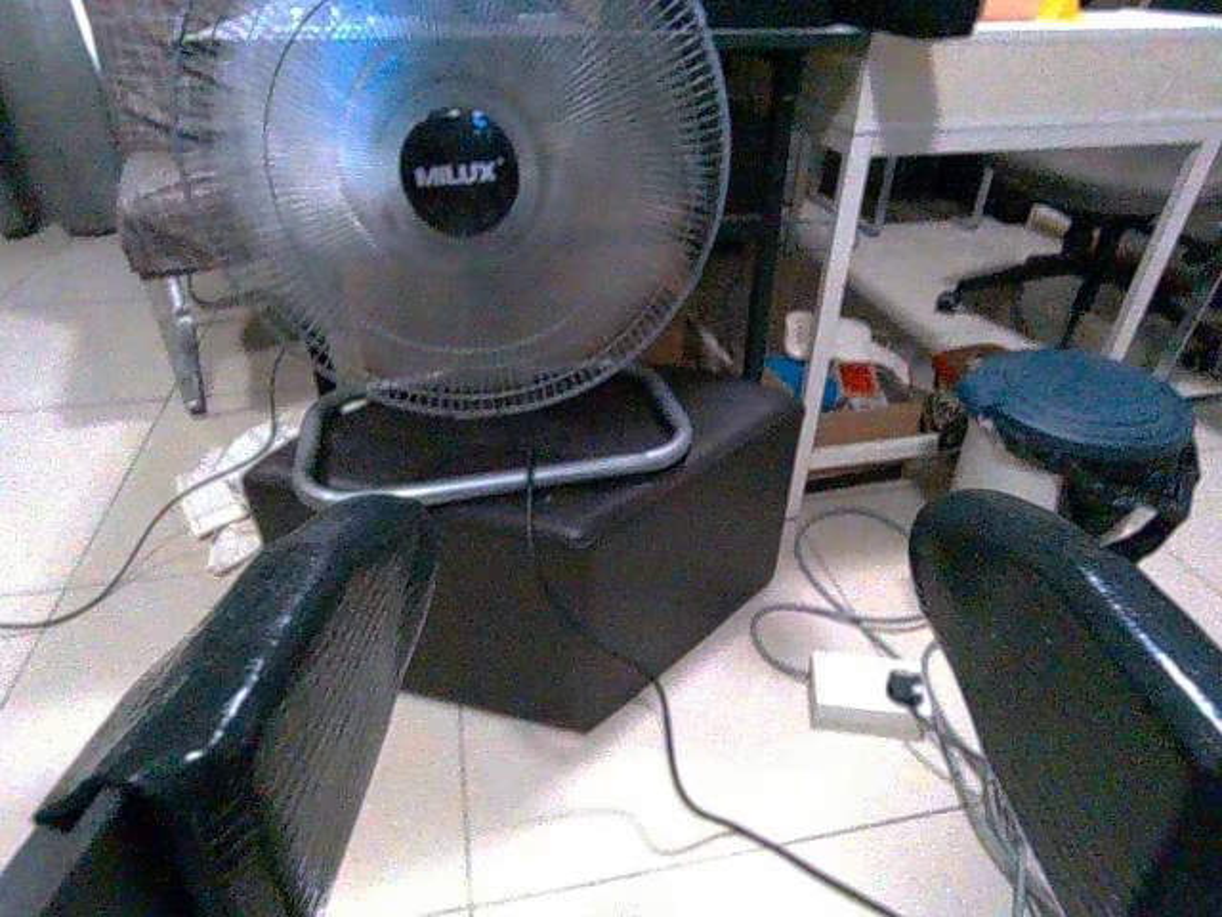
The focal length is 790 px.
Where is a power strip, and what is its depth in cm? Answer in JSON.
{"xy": [850, 702], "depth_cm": 95.8}
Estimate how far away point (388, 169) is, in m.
0.651
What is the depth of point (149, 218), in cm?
128.7
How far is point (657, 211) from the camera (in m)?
0.727
